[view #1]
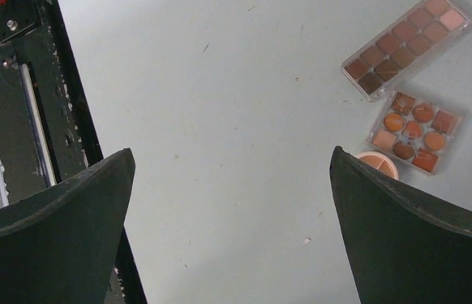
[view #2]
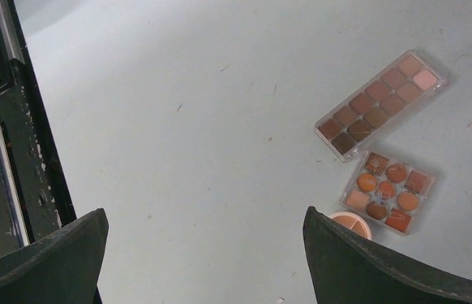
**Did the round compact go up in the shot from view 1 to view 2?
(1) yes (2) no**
(2) no

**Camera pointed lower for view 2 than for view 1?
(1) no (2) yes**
(1) no

